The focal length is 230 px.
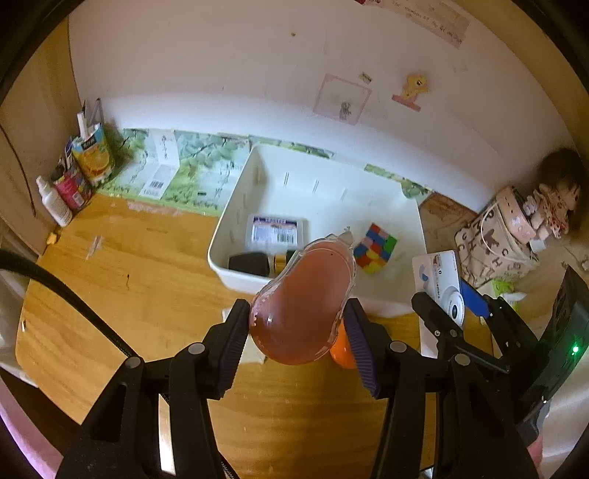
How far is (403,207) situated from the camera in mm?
404

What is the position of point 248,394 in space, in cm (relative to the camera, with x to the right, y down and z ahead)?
(-6.2, 19.5, 24.9)

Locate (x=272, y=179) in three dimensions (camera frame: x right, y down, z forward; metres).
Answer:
(-0.043, -0.129, 0.422)

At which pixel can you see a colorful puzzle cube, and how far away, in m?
(374, 248), 0.335 m

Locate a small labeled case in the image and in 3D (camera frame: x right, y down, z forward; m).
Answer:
(276,229), at (-0.028, -0.025, 0.340)

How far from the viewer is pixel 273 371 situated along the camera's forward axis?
27.1 centimetres

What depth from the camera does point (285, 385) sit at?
0.865ft

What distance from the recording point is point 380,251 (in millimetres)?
334

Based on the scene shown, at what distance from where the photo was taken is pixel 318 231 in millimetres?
394

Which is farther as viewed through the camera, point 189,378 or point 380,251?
point 380,251

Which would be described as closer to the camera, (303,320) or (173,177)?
(303,320)

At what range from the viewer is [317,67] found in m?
0.236

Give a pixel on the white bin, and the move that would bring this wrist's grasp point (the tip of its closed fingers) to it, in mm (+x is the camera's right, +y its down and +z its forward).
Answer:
(324, 192), offset (57, -141, 301)

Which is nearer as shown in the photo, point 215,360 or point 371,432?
point 215,360

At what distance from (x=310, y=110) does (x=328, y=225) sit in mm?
203

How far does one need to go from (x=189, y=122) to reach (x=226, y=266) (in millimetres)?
262

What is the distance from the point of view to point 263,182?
0.422 metres

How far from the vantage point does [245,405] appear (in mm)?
240

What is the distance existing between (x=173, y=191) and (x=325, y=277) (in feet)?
1.264

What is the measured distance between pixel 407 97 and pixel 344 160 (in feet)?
0.527
